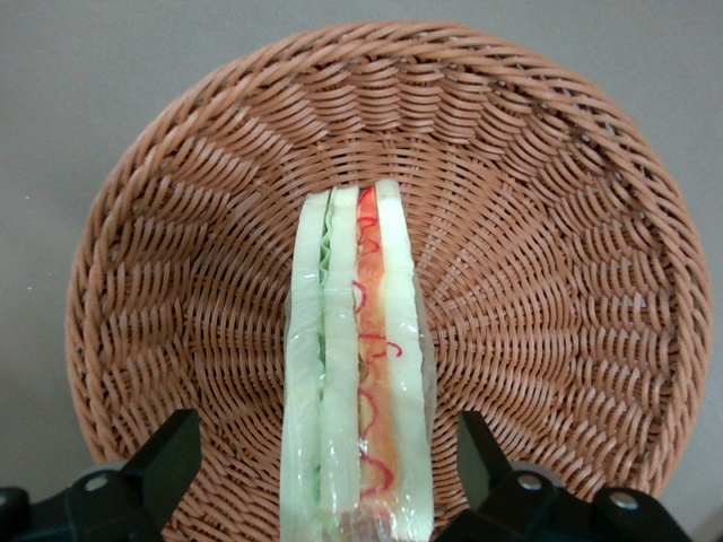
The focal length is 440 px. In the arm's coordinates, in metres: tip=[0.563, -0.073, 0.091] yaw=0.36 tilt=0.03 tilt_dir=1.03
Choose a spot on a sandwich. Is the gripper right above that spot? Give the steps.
Sandwich: at (356, 373)
Spot straight below the gripper: (332, 417)
Offset right in the picture ≈ 0.010 m
Offset up in the picture ≈ 0.020 m
Picture right, in the arm's axes = (cos(yaw), sin(yaw)) = (cos(0.36), sin(0.36)) = (0.936, 0.352)
Picture up, in the arm's axes = (-sin(yaw), cos(yaw)) = (-0.352, 0.936)
Move = offset right * picture right + offset up * picture up = 0.010 * (0.936, 0.352) + 0.020 * (-0.352, 0.936) = (0.002, 0.022) m
Target = tip + move = (0.563, -0.073) + (0.002, 0.022) = (0.565, -0.051) m
Length of the move = sqrt(0.002^2 + 0.022^2) = 0.022 m
Lined up (within 0.02 m)? 0.022 >= 0.02, so no
